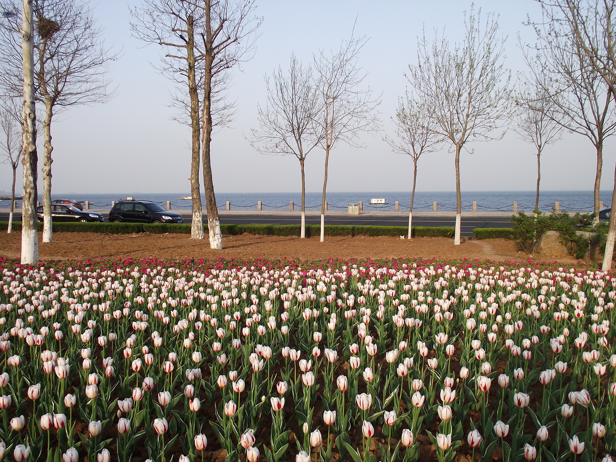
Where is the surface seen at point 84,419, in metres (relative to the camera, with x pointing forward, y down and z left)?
(3.05, 1.31, 1.56)

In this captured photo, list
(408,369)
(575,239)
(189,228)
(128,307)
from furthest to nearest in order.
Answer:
(189,228), (575,239), (128,307), (408,369)

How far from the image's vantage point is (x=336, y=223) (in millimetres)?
27922

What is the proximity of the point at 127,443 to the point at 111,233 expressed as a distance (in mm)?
18698

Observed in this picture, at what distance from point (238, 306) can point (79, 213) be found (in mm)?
23133

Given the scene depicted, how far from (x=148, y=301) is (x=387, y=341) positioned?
3.17m

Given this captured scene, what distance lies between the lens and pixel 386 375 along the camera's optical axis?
3.94 metres

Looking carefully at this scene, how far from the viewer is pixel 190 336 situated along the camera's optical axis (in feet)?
13.1

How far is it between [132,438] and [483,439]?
2275mm

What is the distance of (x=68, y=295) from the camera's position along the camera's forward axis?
21.1 feet

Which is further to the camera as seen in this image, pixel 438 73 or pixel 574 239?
pixel 438 73

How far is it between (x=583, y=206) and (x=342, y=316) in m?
71.2

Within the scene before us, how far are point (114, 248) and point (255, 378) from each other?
38.8ft

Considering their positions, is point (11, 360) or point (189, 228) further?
point (189, 228)

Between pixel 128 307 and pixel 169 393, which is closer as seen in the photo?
pixel 169 393

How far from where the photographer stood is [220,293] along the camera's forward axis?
664 cm

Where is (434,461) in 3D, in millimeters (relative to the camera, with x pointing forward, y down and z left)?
(2891, 1520, -835)

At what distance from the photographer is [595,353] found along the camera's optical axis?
3.59m

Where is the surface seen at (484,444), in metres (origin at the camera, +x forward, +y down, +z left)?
(2.89, 1.41, -1.16)

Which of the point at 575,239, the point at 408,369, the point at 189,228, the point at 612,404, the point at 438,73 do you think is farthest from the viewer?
the point at 189,228

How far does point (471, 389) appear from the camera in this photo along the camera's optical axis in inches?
142

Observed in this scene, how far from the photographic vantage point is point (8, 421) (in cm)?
305

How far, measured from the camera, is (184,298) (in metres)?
6.36
